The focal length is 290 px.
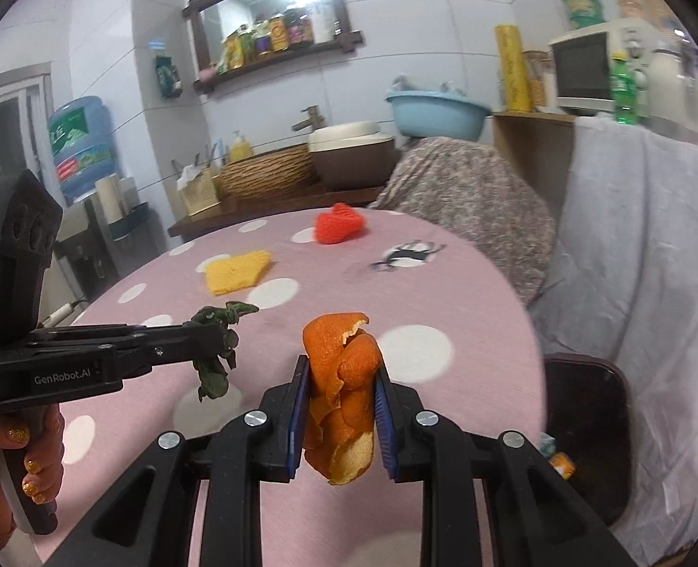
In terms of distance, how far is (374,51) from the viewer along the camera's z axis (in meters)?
0.896

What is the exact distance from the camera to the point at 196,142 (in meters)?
1.056

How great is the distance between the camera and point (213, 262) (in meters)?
0.433

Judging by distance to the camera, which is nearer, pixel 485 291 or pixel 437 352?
pixel 437 352

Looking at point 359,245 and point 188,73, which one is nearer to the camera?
point 359,245

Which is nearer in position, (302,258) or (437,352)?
(437,352)

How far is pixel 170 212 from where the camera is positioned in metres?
0.943

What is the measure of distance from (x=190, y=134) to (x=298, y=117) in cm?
48.4

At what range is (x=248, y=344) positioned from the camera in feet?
0.942

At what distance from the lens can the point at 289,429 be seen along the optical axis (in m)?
0.075

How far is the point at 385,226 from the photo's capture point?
497 millimetres

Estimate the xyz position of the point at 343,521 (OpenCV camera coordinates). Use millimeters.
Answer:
(-2, 142, 130)

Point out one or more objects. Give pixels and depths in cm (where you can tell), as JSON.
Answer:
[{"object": "dark bin", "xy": [585, 437]}, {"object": "leaf", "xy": [215, 363], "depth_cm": 14.9}, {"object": "curled orange peel", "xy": [340, 391], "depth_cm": 10.3}]

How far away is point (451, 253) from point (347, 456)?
1.112ft

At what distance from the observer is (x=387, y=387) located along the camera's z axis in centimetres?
9.4

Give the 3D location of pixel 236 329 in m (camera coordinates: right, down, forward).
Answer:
(-0.128, 0.052, 0.311)

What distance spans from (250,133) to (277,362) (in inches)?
47.85

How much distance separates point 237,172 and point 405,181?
0.517m
